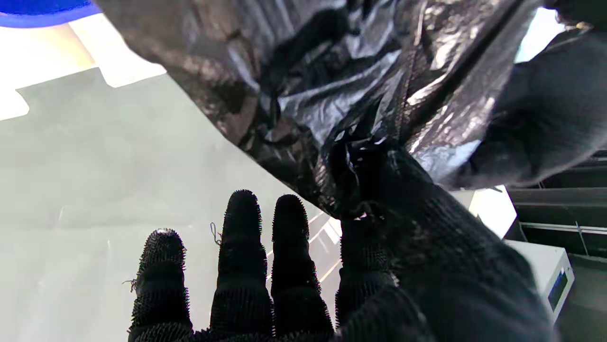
What's the z-distance of the spot at (557, 156) from the camera? (in feet)
0.5 ft
Checking: how far is the spot at (59, 149) from my camera right now? (in feet)
1.3 ft
distance camera the spot at (567, 225)
(in feet)
7.3 ft
What's the camera depth reading for the spot at (592, 225)? (in feet)
6.9 ft
Depth to the spot at (541, 255), please. (in feet)
6.7 ft
Compute the norm of the vector from the spot at (557, 156) to the spot at (554, 263). (in feet)
8.8 ft
